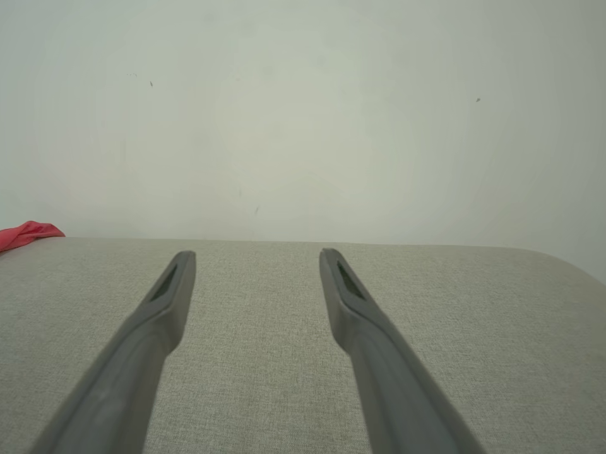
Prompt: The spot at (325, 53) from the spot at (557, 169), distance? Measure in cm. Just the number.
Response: 45.5

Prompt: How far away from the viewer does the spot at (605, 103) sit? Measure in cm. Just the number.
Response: 55.4

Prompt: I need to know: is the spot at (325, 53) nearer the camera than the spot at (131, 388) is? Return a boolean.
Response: False

